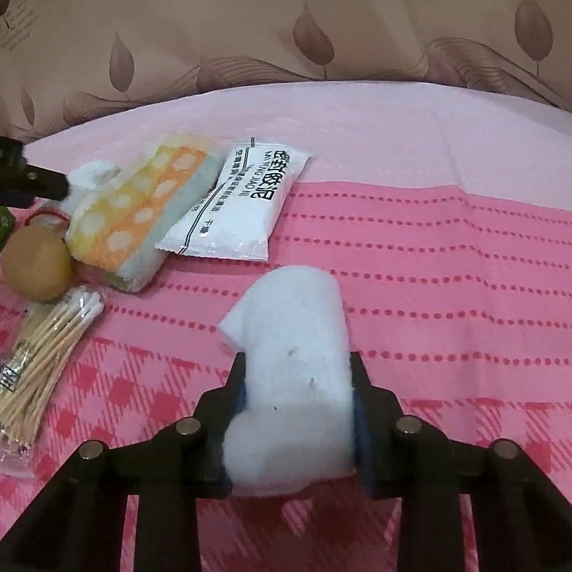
Turning the image 90 degrees clockwise, in which half would the orange-patterned towel seen at (117,226) land, bottom or top?
top
If the white sealing-clay packet seen at (233,221) started tipping sideways toward the brown egg-shaped ball, which side of the white sealing-clay packet seen at (233,221), right or left as the camera sees it, would need a brace?
left
From the viewpoint of someone looking back toward the camera, is the white sealing-clay packet seen at (233,221) right of the brown egg-shaped ball?
no
